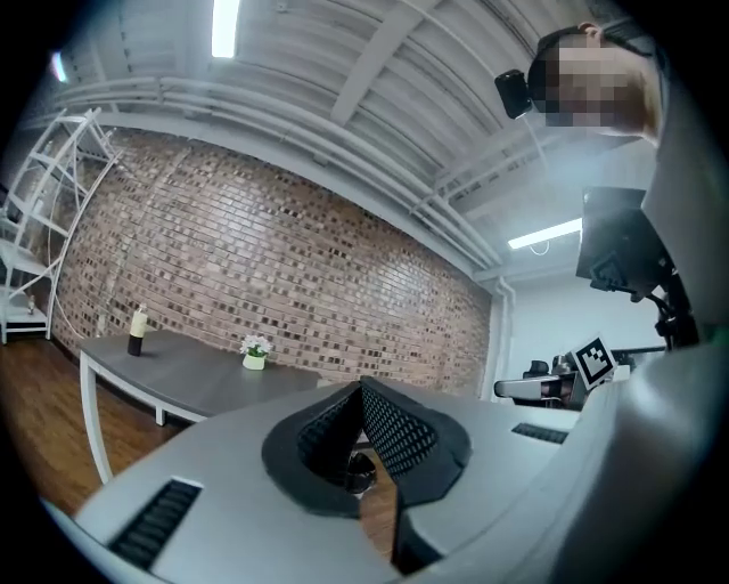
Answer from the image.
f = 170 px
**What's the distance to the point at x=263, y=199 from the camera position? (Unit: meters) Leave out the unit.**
1.23

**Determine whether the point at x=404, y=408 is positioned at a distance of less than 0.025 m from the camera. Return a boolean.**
false

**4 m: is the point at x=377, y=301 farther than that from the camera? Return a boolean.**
false

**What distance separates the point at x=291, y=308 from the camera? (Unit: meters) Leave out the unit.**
1.26

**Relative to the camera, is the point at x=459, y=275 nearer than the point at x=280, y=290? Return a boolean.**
false

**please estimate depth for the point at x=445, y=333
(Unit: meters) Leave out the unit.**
2.10

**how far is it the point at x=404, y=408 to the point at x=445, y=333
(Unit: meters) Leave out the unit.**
2.36

